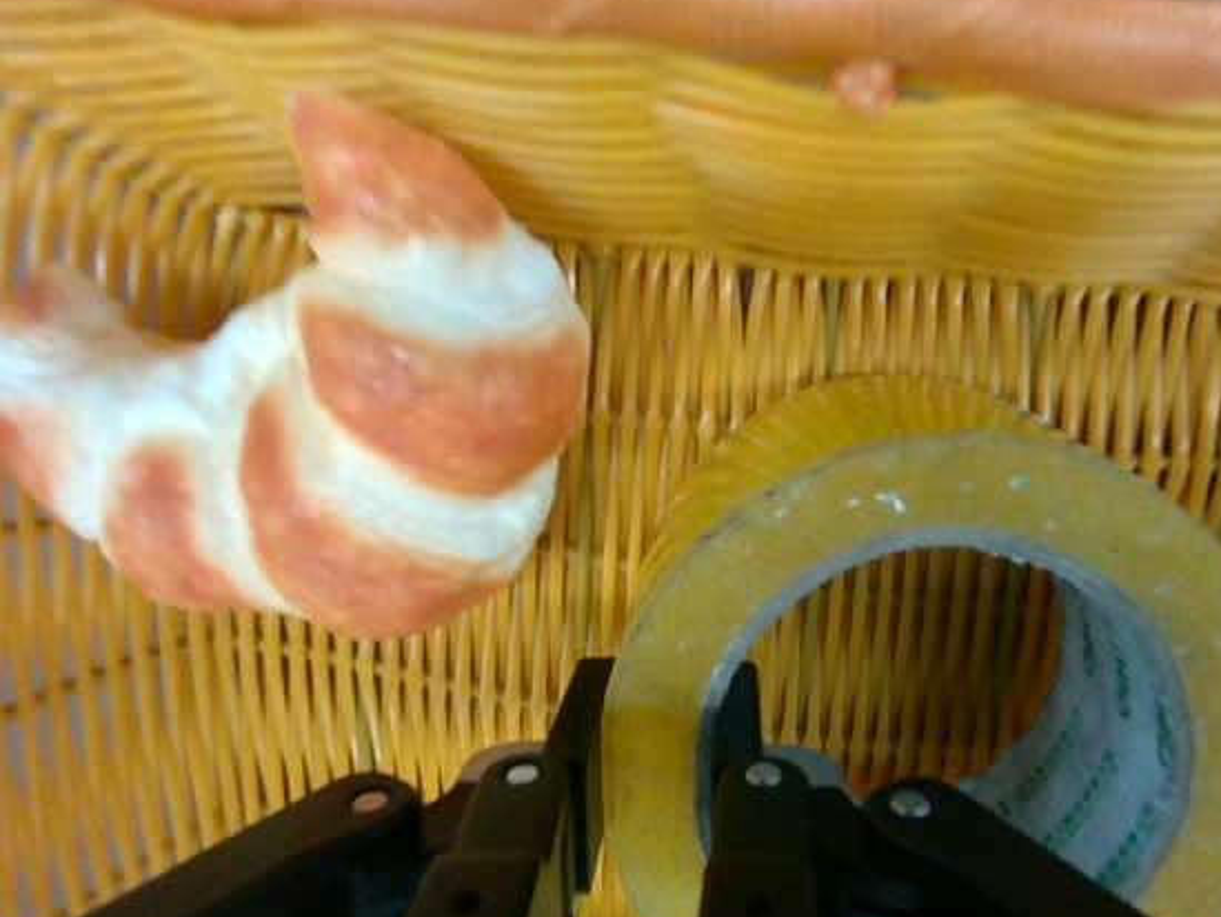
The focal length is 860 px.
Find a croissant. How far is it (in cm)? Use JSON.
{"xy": [336, 436], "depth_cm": 13.0}
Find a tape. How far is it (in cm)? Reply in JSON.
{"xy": [1155, 569], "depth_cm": 12.3}
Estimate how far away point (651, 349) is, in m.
0.17
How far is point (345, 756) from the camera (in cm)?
19.4
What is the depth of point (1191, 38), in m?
0.10
